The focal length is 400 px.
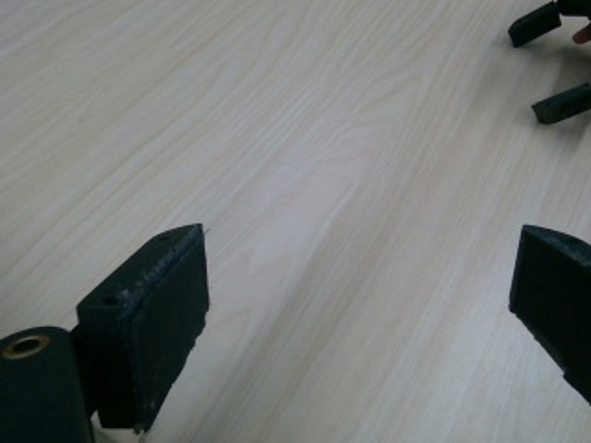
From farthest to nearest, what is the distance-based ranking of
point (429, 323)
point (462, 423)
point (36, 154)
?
point (36, 154) > point (429, 323) > point (462, 423)

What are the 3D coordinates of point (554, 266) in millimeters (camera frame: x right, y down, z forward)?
(53, 9, 78)

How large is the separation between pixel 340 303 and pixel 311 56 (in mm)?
215

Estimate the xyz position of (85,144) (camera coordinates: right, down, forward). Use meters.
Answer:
(-0.146, -0.054, 0.292)

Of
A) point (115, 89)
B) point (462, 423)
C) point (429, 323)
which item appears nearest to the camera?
point (462, 423)

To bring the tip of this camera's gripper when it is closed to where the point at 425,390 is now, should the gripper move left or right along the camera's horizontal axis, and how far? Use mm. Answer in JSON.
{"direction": "right", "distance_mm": 55}

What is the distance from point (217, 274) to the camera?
24.9cm

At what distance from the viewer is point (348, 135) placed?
302 mm

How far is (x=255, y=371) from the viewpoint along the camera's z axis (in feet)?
0.734

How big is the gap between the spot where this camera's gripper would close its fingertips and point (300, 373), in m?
0.136

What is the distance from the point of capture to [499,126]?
1.024 ft

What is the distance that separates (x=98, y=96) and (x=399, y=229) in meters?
0.245

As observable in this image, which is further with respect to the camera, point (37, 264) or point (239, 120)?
point (239, 120)

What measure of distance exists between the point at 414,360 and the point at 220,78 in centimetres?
25.4

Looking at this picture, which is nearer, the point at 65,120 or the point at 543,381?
the point at 543,381

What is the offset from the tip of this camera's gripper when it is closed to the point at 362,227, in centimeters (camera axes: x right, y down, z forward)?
(2.7, -0.3, 15.3)

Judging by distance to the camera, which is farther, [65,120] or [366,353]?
[65,120]

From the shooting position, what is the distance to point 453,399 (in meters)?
0.218

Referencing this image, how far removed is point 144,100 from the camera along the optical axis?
312 mm

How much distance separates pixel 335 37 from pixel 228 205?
191mm

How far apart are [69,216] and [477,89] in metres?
0.325

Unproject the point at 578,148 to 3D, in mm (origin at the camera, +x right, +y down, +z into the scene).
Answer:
(227, -58, 302)

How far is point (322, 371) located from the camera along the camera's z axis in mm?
224

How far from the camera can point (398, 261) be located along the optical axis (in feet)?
0.837

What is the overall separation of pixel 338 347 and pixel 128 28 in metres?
0.314

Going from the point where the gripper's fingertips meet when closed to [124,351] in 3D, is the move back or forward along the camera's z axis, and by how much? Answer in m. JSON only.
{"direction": "back", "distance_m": 0.046}

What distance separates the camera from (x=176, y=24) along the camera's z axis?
1.165 ft
